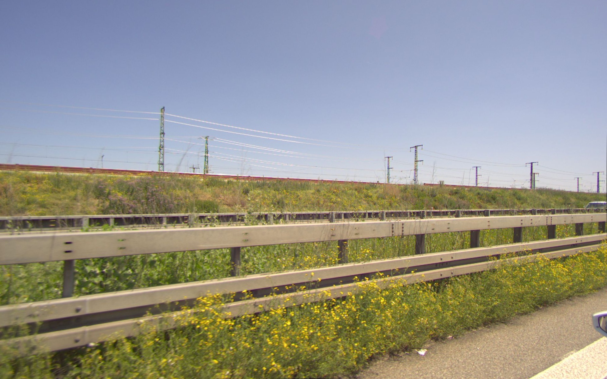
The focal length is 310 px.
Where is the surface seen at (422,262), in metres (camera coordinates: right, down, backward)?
(1.44, 0.84, -3.83)

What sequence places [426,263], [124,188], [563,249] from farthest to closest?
[124,188] > [563,249] > [426,263]

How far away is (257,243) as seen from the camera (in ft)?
9.73

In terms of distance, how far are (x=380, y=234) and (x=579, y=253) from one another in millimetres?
4457

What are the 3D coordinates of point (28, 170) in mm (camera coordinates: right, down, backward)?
(-22400, -1654, -25111)

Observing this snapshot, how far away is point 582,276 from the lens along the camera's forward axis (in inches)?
200

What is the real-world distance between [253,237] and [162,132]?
4416cm

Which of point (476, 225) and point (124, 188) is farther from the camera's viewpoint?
point (124, 188)

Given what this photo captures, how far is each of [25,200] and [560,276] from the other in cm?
2615

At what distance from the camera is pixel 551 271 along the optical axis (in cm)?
437

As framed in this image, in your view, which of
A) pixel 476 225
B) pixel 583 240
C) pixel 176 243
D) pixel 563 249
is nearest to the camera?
pixel 176 243

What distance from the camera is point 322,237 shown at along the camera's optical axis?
3288mm

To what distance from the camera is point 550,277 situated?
427 centimetres

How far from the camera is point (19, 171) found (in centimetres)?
2379

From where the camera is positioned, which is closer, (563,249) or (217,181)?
(563,249)

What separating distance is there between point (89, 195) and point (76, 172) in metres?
6.42

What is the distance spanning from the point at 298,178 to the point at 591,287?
3443cm

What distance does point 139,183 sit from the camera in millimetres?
24730

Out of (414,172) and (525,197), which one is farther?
(414,172)

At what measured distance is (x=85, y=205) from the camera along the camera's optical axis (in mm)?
21226

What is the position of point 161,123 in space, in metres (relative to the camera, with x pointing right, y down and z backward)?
(-19.54, -8.96, -42.05)

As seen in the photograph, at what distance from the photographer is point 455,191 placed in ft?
149

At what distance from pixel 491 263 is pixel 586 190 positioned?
99291 millimetres
